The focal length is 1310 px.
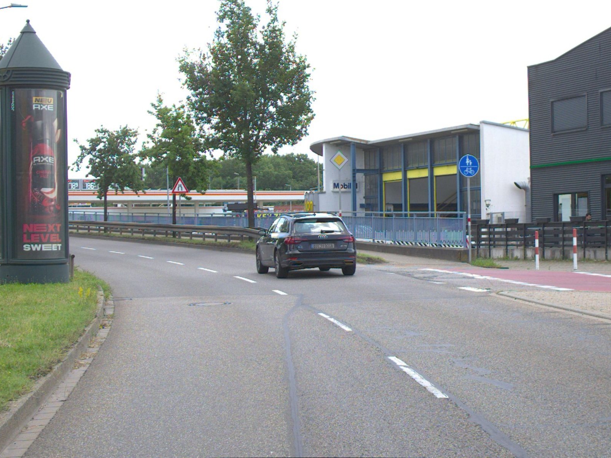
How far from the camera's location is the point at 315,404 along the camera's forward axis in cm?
1072

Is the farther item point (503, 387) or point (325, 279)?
point (325, 279)

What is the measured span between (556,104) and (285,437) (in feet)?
138

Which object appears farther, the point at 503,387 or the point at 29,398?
the point at 503,387

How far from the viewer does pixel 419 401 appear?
10.7m

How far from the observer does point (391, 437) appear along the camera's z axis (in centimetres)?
905

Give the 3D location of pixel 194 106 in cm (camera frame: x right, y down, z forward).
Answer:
(-428, -472, 5069)

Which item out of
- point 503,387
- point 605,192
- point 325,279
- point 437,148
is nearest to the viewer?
point 503,387

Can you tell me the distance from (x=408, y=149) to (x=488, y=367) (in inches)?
2349

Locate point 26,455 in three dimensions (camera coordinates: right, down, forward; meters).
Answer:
(-1.83, 1.48, 8.59)

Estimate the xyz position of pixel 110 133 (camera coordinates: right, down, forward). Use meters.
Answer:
(-10.75, -5.25, 72.01)

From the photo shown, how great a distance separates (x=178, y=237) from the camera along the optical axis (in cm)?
6171

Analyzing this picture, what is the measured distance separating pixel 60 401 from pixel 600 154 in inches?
1511

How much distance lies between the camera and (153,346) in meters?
15.9

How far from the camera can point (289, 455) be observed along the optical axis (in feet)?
27.7

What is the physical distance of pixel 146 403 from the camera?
11.0 metres

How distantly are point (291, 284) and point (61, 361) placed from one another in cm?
1704

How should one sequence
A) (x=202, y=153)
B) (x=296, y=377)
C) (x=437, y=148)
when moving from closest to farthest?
(x=296, y=377) < (x=202, y=153) < (x=437, y=148)

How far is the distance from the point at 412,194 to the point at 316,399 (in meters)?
65.3

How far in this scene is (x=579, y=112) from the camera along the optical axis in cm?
4830

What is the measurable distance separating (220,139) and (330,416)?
4206cm

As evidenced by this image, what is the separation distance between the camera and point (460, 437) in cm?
891

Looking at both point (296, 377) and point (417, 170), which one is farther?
point (417, 170)
